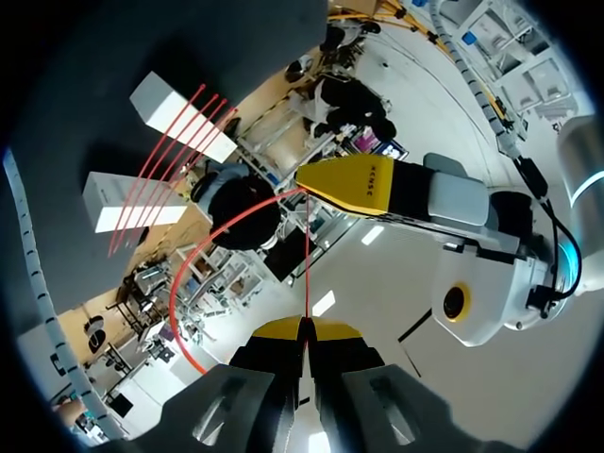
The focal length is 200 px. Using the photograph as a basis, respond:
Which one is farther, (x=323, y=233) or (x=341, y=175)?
(x=323, y=233)

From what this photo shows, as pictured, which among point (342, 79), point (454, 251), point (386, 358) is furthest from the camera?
point (386, 358)

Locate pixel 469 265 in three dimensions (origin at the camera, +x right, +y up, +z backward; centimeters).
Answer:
(11.1, -2.4, -10.1)

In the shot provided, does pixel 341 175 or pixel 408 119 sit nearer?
pixel 341 175

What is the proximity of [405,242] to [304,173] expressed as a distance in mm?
3542

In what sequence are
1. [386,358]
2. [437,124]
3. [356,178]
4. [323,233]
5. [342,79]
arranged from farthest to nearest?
[323,233] → [437,124] → [386,358] → [342,79] → [356,178]

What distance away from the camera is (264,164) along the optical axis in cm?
194.1

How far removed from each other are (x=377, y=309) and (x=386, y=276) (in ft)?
2.19

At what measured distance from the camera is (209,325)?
475.3cm

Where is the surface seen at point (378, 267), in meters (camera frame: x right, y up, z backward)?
(1.253, -0.639, -3.296)

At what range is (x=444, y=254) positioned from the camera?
137mm

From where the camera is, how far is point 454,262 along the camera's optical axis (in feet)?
0.39

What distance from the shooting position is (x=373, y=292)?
282.3 centimetres

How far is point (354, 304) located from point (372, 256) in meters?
1.29

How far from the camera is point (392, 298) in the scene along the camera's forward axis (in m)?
2.31

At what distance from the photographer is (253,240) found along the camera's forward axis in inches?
58.17

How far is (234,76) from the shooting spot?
0.34 metres

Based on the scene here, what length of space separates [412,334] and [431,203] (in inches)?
80.46

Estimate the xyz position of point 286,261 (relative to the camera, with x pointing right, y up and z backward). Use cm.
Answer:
(-24.3, -35.7, -228.6)

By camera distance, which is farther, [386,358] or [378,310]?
[378,310]

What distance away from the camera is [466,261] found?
0.344ft

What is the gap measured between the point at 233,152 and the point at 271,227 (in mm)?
1209

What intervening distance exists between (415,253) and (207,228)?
352.5cm
